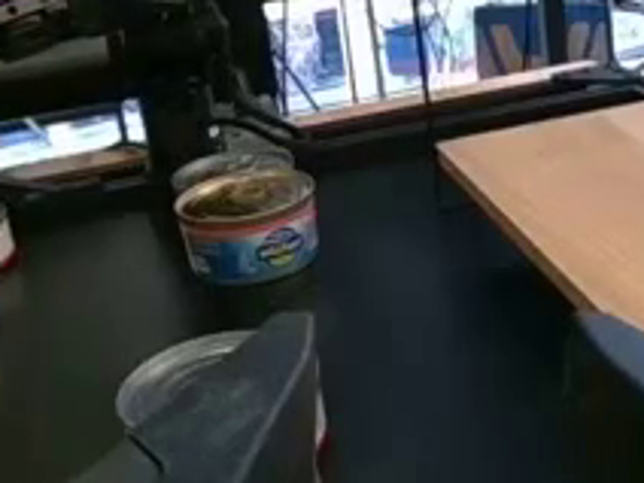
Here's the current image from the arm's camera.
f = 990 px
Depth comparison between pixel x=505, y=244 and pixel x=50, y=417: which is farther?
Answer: pixel x=505, y=244
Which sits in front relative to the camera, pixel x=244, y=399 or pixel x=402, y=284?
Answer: pixel x=244, y=399
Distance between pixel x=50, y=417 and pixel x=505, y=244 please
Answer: about 10.7 inches
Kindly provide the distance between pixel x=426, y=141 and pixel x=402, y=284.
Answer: about 9.4 inches
